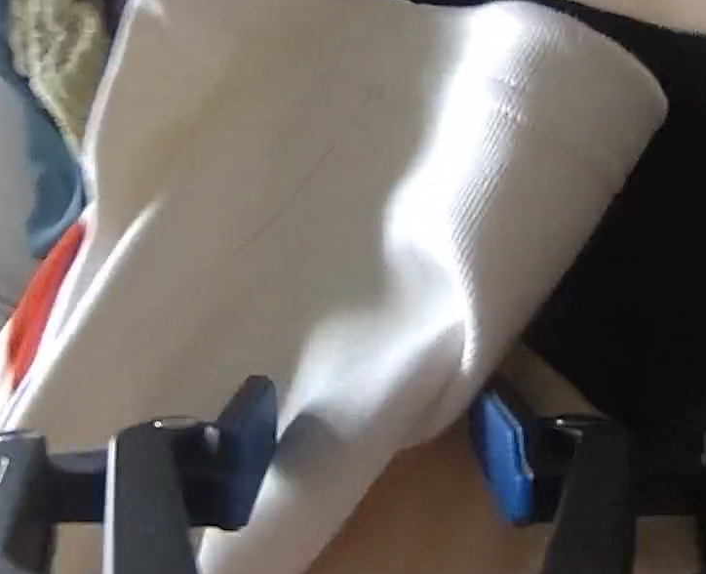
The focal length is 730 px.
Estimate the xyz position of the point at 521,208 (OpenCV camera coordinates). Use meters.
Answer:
(0.030, -0.014, 0.129)

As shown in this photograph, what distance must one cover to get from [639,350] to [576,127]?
50mm

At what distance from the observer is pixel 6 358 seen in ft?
1.378

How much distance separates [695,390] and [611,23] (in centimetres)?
11.8

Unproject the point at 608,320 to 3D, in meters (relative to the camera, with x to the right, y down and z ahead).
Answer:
(0.056, 0.008, 0.154)

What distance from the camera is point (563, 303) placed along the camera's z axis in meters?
0.166

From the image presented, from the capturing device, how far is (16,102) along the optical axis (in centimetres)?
141.9

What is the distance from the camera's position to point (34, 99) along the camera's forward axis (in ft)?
4.322

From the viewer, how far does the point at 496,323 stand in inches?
5.01

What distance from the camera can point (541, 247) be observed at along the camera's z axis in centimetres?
12.9

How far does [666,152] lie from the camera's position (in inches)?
6.39

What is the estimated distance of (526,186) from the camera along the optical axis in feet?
0.424

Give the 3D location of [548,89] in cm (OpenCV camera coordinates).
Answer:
(3.6, -3.7, 12.9)

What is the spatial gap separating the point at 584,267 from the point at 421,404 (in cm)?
6.1

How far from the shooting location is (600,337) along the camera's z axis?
153 millimetres
